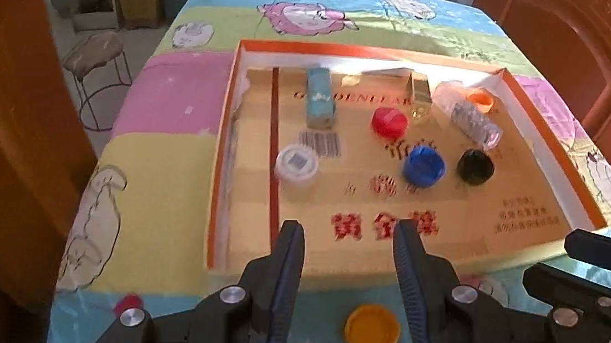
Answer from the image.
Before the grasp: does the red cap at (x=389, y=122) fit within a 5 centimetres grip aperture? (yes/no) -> yes
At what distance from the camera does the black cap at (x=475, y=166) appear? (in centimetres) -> 26.3 centimetres
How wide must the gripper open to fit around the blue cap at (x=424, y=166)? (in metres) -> 0.034 metres
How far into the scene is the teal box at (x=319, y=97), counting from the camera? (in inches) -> 11.2 inches
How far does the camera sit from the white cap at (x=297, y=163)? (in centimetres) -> 22.7 centimetres
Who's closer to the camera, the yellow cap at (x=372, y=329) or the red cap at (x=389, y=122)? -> the yellow cap
